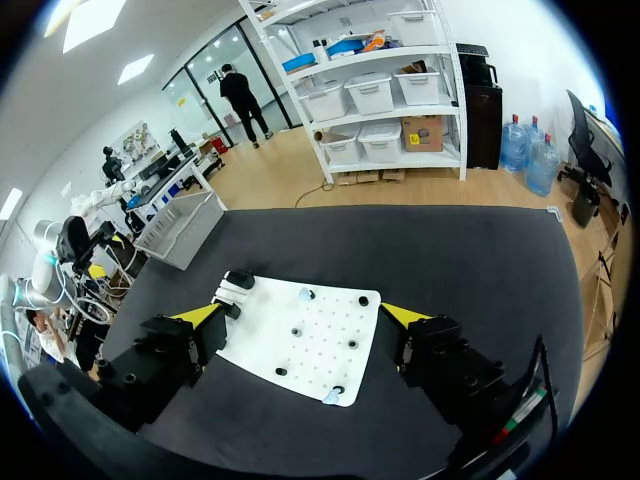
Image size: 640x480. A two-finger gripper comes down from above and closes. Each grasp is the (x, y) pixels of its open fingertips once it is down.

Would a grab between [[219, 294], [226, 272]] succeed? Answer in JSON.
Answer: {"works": false, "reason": "misses"}

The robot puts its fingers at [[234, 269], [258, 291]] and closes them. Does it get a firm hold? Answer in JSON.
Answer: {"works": true}

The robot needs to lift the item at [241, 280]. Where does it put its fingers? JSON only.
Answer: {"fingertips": [[237, 298], [253, 267]]}

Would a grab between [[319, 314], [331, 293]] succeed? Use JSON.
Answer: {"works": false, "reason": "misses"}

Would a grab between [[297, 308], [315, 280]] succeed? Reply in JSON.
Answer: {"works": true}

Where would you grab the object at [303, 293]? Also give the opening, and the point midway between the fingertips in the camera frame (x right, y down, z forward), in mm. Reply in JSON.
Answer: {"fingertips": [[300, 303], [313, 284]], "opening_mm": 35, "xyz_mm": [-1, 89, 304]}

